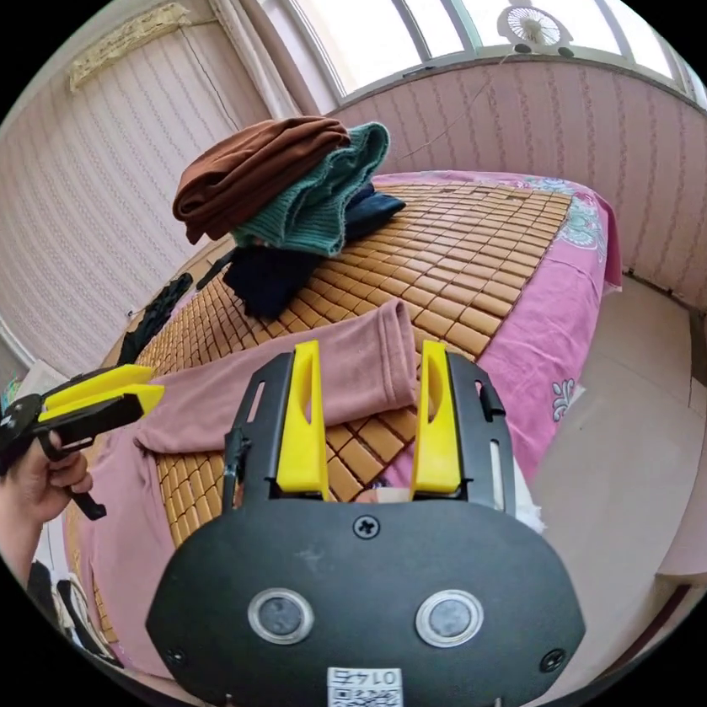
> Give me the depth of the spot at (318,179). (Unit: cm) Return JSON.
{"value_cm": 28.6}
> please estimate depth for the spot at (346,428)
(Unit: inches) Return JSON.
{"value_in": 8.6}
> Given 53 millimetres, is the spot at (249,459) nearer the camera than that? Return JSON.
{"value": false}
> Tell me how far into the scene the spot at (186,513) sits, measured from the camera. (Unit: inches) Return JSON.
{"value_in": 8.9}
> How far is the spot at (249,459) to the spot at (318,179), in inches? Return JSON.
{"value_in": 14.2}
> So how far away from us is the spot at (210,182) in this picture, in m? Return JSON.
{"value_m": 0.222}
